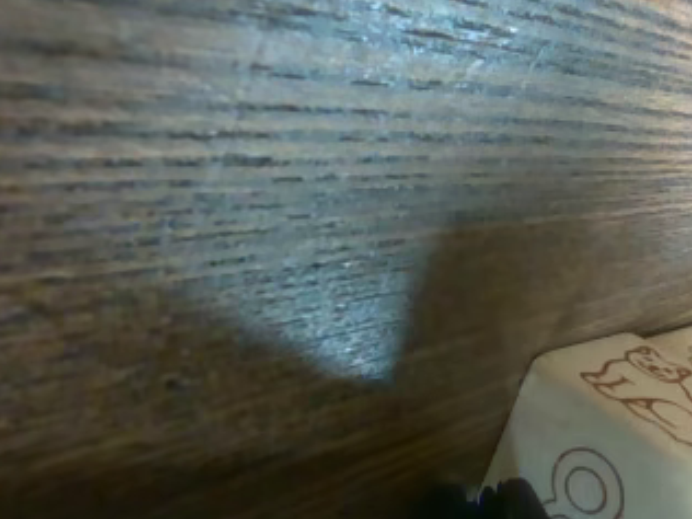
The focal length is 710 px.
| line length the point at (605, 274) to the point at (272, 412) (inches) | 2.1 |
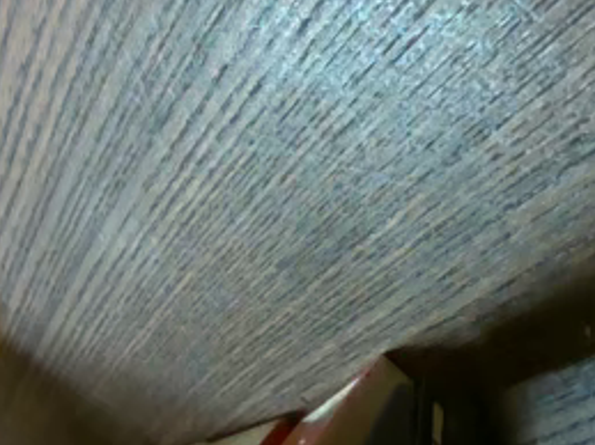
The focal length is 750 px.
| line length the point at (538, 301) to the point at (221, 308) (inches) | 2.3 |
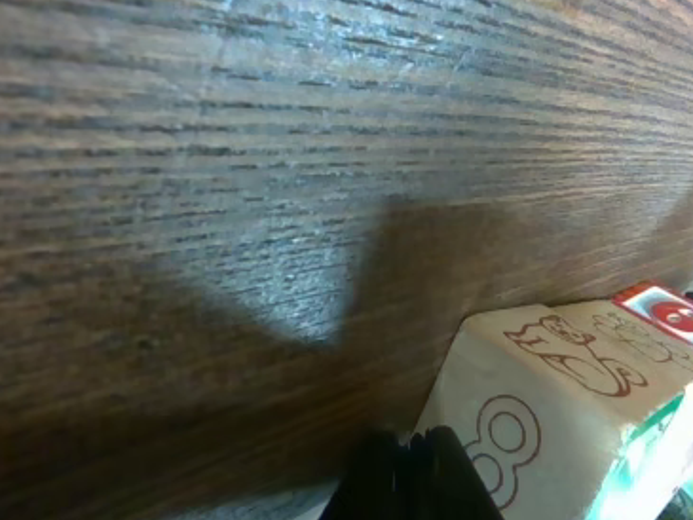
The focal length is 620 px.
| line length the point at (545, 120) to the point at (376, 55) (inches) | 1.5 |
